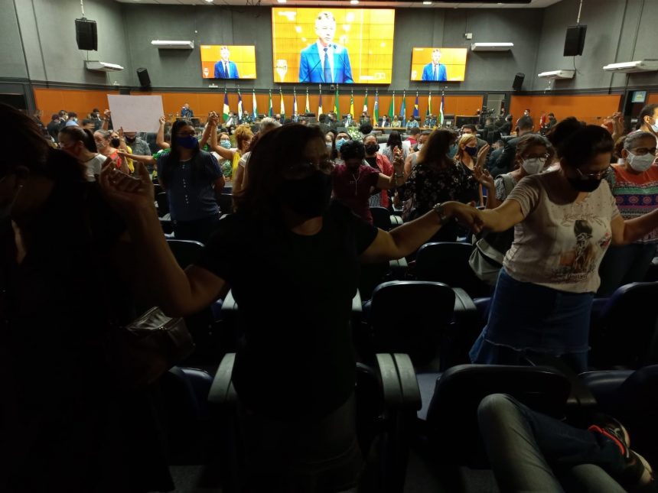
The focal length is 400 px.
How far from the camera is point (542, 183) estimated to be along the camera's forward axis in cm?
170

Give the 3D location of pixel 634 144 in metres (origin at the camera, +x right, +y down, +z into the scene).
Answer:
(2.03, -0.68, 2.70)

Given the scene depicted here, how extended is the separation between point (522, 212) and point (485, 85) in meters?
17.4

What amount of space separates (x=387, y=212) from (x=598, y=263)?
2352 mm

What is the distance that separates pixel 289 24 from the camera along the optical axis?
15750mm

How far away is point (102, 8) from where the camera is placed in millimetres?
14844

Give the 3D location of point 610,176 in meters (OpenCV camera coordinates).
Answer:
(1.92, -0.48, 2.76)

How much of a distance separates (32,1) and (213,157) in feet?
42.0

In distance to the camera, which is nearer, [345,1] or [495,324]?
[495,324]

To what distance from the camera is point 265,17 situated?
15.9 meters

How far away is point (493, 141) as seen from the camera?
10227 mm

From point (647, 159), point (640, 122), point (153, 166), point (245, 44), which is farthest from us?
point (245, 44)

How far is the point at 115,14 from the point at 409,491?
750 inches

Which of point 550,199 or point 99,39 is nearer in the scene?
point 550,199

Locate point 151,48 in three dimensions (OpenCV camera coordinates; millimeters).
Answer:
(-7173, -7991, 16328)

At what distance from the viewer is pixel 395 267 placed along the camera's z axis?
126 inches

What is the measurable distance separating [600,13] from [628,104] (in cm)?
342

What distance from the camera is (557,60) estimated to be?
15539 mm

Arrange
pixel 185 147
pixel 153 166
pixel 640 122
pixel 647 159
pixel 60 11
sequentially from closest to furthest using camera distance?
1. pixel 647 159
2. pixel 185 147
3. pixel 640 122
4. pixel 153 166
5. pixel 60 11

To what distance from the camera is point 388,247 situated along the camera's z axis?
54.3 inches

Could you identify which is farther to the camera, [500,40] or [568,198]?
[500,40]

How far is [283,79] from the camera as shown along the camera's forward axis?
16.5m

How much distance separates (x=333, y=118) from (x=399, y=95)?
3780 mm
